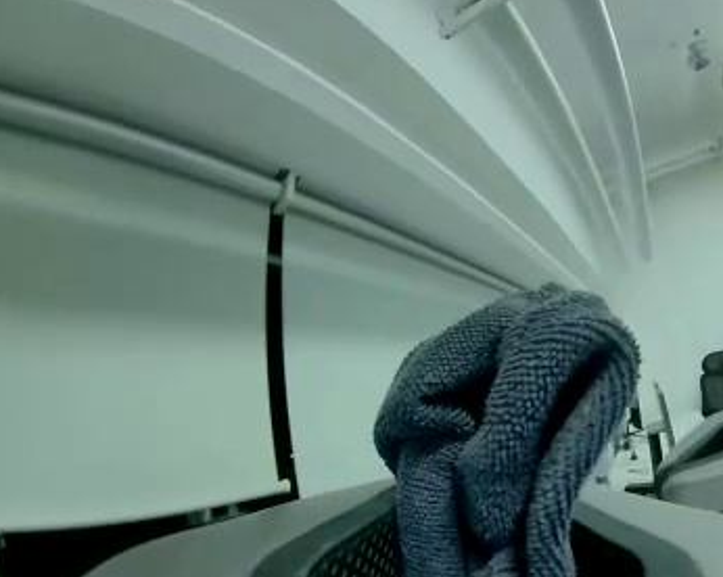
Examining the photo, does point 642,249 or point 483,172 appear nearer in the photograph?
point 483,172

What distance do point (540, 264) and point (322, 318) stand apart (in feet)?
3.32

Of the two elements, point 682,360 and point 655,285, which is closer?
point 682,360

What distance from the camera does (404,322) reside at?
32.92 inches

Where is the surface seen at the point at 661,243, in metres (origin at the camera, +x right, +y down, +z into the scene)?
(2.459, -0.464, 1.882)

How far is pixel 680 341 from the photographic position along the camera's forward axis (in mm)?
1591

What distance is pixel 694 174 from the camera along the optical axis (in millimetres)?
1730

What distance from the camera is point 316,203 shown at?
72.9 centimetres

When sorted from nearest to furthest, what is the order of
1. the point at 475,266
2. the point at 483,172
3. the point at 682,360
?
1. the point at 483,172
2. the point at 475,266
3. the point at 682,360

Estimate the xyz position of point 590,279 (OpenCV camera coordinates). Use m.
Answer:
(1.665, -0.106, 1.929)

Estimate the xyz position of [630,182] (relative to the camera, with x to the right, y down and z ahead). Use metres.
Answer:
(1.100, -0.498, 1.006)

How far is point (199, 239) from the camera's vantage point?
569 mm

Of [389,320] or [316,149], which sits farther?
[389,320]

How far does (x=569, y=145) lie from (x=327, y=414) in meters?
1.06

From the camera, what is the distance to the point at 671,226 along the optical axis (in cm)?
183.3

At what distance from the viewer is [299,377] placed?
1.968 ft

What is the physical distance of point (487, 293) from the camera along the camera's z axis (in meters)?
1.22

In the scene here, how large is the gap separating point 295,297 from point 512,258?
34.24 inches

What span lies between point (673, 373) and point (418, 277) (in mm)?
2336

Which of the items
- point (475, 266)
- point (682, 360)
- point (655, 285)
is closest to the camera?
point (475, 266)

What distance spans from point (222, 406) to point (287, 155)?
0.47 metres

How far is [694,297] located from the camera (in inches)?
61.91

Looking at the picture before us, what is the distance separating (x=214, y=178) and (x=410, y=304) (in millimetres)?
562
